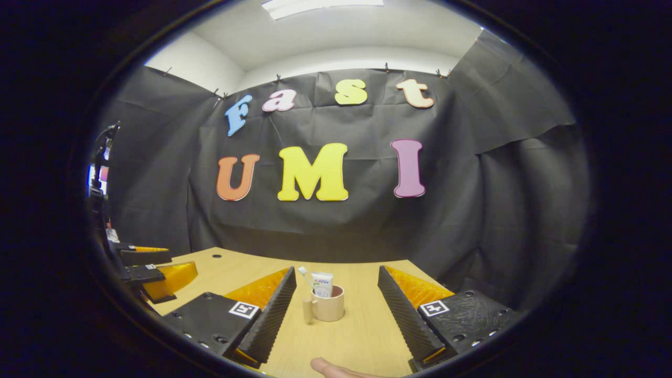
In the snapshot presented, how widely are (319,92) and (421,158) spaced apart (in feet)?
2.567

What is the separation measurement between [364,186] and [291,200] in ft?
1.157

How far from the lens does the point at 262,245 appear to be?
0.806m

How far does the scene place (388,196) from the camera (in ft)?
2.410

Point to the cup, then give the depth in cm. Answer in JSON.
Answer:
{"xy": [329, 307], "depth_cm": 29.0}

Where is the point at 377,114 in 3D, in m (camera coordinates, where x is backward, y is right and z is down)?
(-0.837, 0.210, -0.507)

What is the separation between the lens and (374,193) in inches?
29.30

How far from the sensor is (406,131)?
0.772 m

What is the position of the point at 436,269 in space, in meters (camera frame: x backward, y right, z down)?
(-0.688, 0.496, 0.437)

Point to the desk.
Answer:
(362, 336)

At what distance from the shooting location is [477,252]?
2.078 ft

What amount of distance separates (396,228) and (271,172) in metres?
0.698

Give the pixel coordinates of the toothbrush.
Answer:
(303,272)

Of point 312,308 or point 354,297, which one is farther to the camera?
point 354,297

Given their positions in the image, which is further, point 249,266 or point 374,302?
point 249,266

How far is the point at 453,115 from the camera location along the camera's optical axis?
0.731m

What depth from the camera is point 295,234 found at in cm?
78.2

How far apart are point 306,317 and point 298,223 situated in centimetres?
54.5

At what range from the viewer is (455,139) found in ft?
2.364
